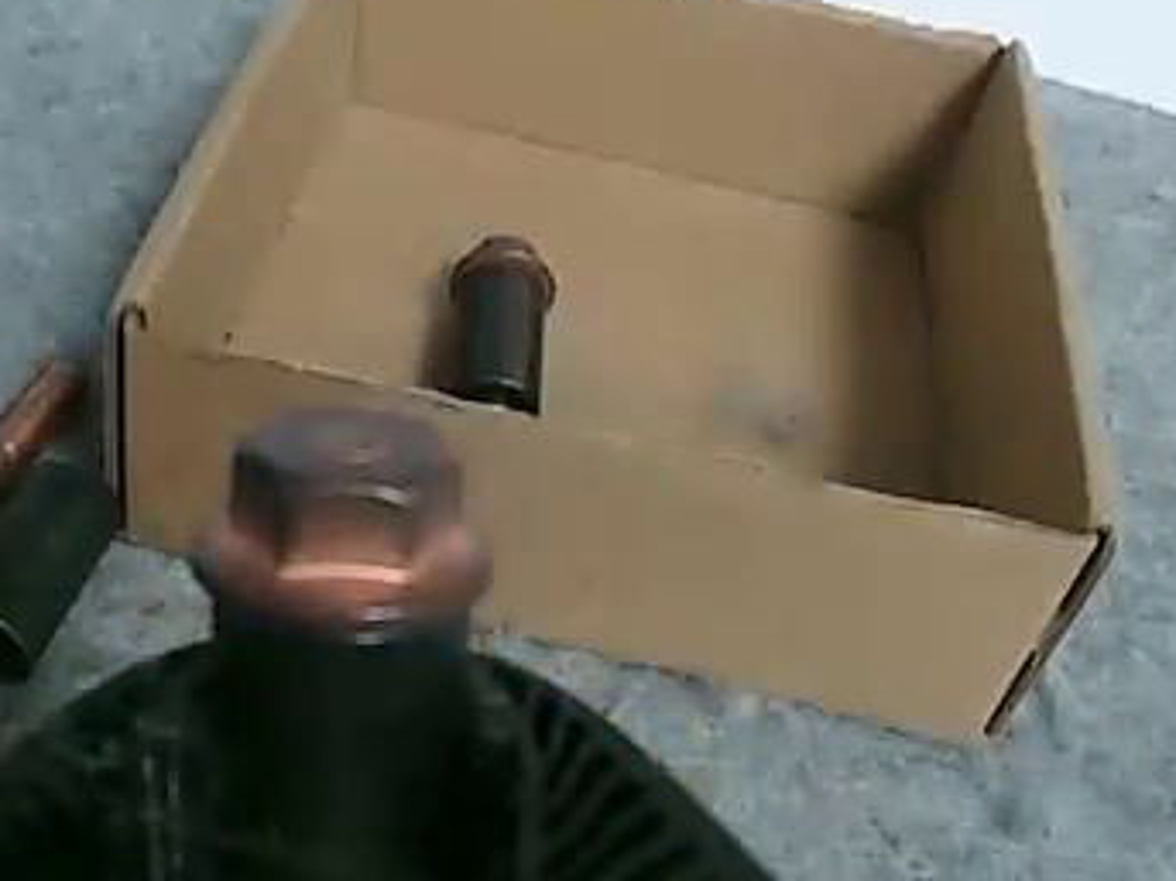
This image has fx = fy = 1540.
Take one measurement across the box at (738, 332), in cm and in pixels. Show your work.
Physical span ≈ 15.0 cm
Opposite edges: (172, 196), (1095, 419)
Span in pixels = √((1095 - 172)² + (419 - 196)²) = 950 px
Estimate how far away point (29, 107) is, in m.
0.354
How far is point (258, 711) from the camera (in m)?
0.104
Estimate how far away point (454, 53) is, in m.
0.359
